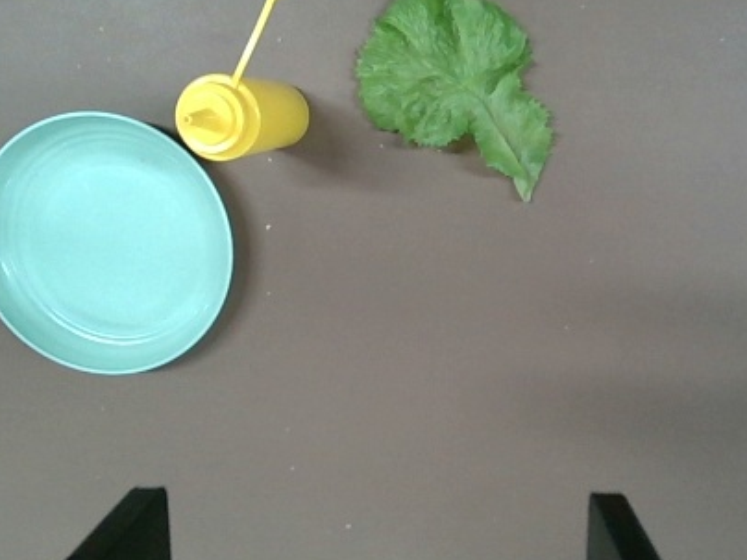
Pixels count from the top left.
sideways and vertical correction to aim the gripper at the lettuce leaf at pixel [455, 80]? A rough figure will do. Don't use digits.
right thirty-one millimetres, then up one hundred thirty-nine millimetres
How much should the claw move across and up or down to aim at the yellow squeeze bottle at pixel [244, 117]? A rough figure will do. Don't use digits.
left eighty-eight millimetres, then up one hundred four millimetres
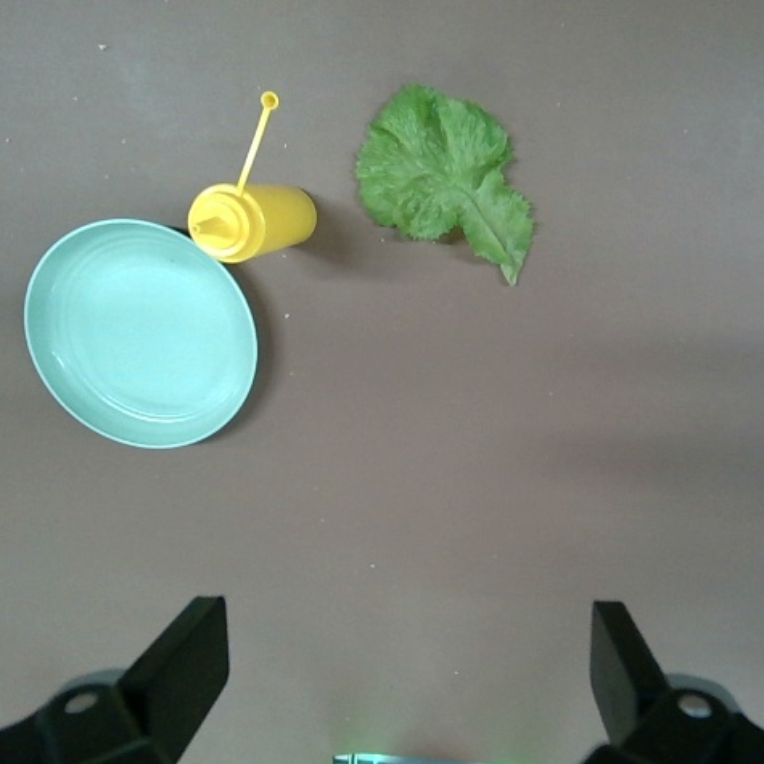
sideways and vertical correction to aim the gripper at the lettuce at pixel [444, 177]? A rough figure will do. Don't use digits.
right five millimetres, then up one hundred eighty-eight millimetres
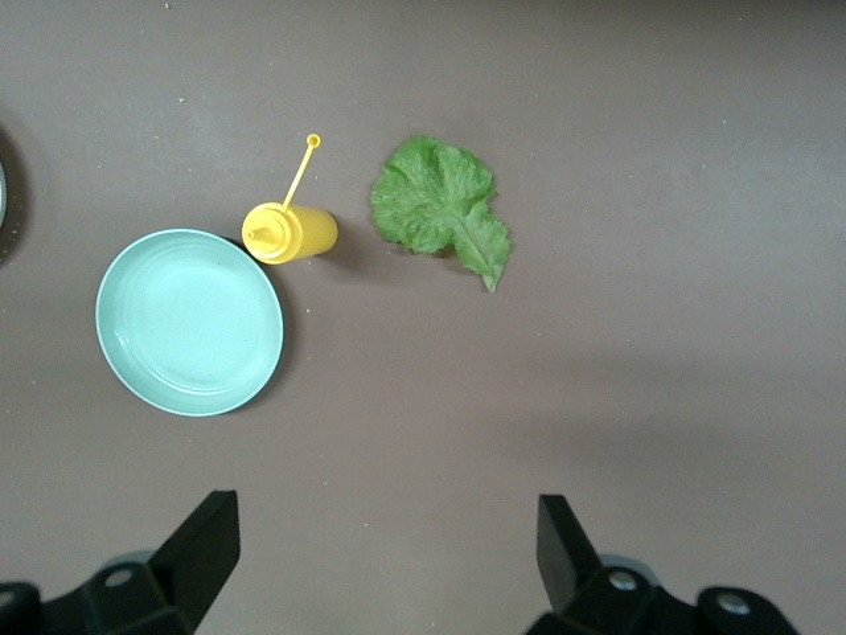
sideways and vertical correction to aim the gripper at the yellow mustard bottle at pixel [287, 230]? A rough figure will do. Don't use digits.
left ninety-two millimetres, then up one hundred millimetres
